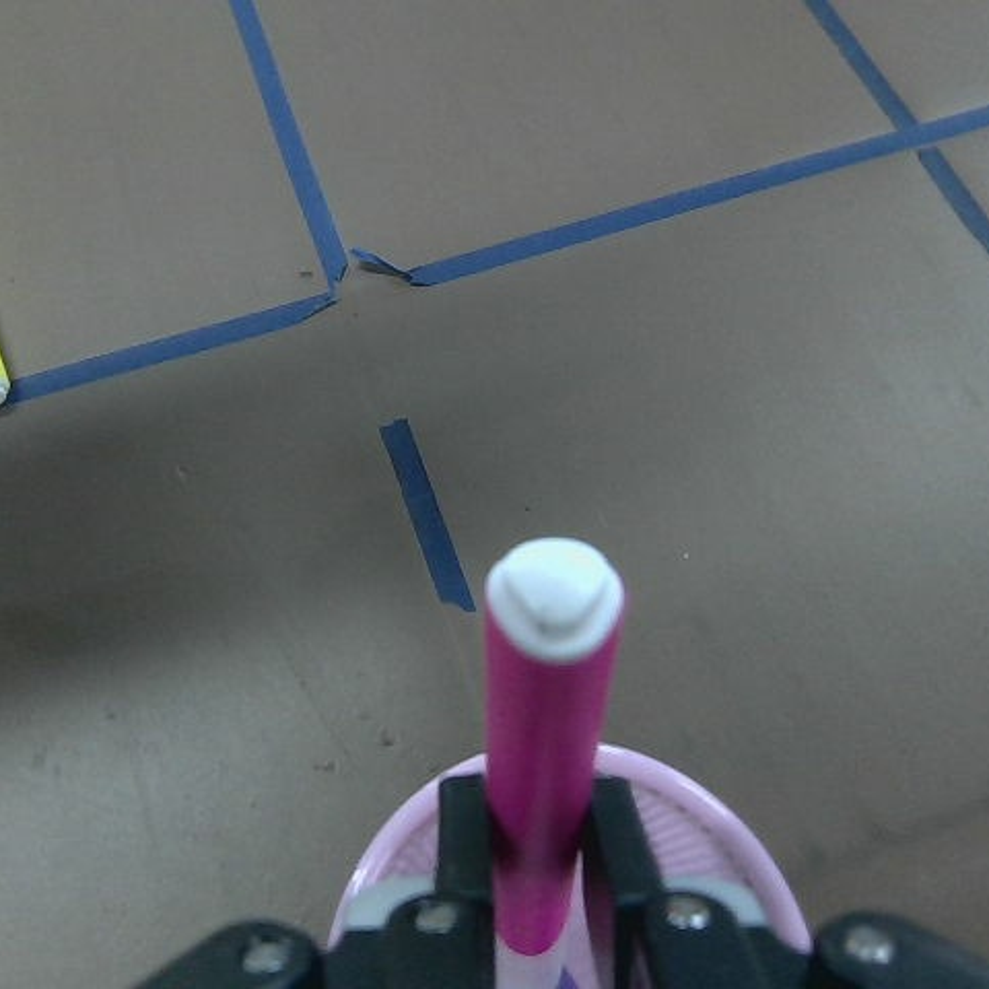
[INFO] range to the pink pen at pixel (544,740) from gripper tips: 0.05 metres.
